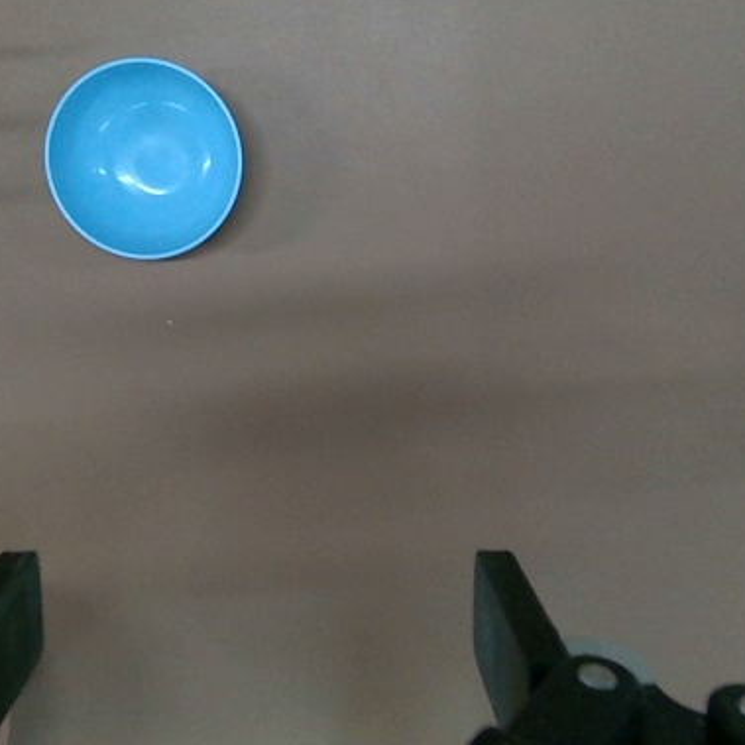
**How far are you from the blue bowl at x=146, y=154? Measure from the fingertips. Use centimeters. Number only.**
43

